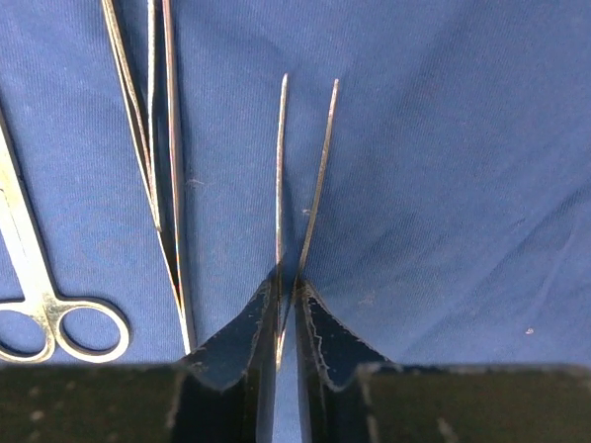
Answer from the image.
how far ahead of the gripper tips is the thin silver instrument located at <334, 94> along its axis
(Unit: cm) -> The thin silver instrument located at <334, 94> is 2.5 cm ahead.
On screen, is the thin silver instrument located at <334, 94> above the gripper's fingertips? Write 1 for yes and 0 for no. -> 1.
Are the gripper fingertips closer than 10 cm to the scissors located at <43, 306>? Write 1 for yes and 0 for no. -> 1
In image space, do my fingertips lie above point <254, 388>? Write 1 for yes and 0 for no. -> 1.
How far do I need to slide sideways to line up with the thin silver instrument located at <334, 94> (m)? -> 0.014 m right.
